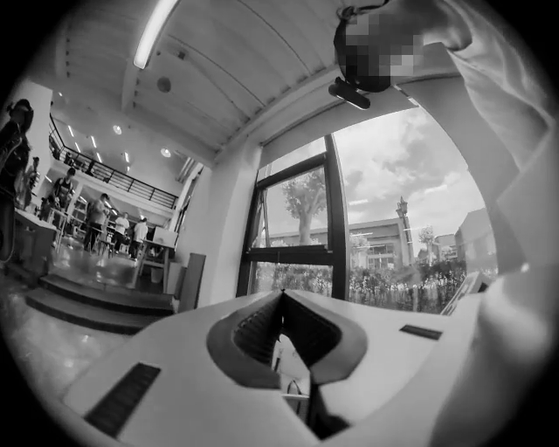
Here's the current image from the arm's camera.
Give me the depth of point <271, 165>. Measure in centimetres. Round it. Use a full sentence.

From the lens, point <271, 165> is about 151 cm away.

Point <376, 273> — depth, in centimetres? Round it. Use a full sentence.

Point <376, 273> appears at a camera distance of 63 cm.

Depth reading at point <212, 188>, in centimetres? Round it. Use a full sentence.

The estimated depth of point <212, 188> from the camera is 183 cm.

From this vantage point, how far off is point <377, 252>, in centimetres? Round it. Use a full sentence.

The photo places point <377, 252> at a depth of 65 cm.

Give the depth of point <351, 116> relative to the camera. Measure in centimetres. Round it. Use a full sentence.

The camera depth at point <351, 116> is 86 cm.

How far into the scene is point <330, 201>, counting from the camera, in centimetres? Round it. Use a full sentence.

The estimated depth of point <330, 201> from the camera is 84 cm.

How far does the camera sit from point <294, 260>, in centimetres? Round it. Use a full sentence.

The camera depth at point <294, 260> is 92 cm.

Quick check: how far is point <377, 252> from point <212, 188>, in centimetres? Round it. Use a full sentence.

Point <377, 252> and point <212, 188> are 209 cm apart.

